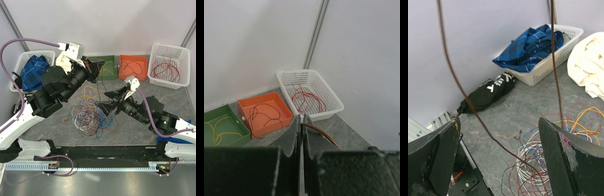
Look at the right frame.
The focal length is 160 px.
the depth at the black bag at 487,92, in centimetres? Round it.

70

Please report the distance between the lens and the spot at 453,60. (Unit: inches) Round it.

28

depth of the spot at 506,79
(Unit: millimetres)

713

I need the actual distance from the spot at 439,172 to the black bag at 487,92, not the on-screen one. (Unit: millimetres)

612

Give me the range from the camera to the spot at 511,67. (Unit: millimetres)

628

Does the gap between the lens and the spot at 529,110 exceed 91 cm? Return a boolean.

false

